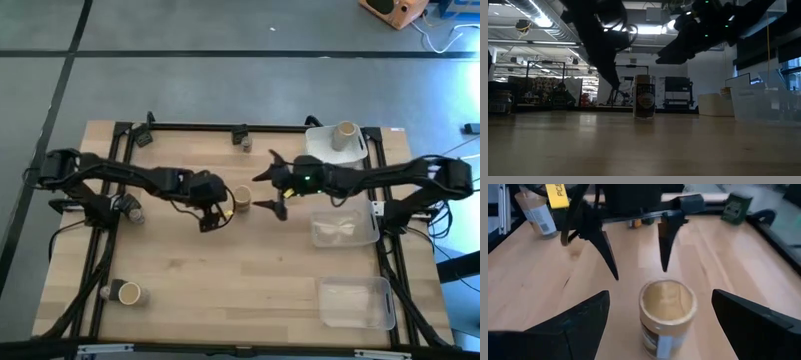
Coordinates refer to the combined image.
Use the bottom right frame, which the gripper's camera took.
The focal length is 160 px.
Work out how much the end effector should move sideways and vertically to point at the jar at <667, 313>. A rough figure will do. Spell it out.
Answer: right twelve millimetres, down thirty-four millimetres
